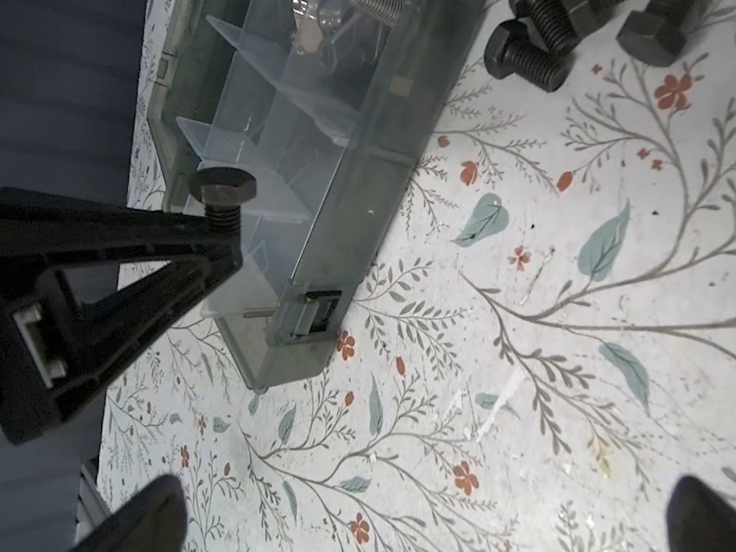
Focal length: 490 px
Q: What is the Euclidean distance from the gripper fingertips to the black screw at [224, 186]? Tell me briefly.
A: Distance is 14.1 cm.
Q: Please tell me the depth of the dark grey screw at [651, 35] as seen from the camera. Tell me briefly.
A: It's roughly 16.6 cm from the lens.
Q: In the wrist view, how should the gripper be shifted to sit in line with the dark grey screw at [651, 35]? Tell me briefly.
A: 7.9 cm right and 6.7 cm up should do it.
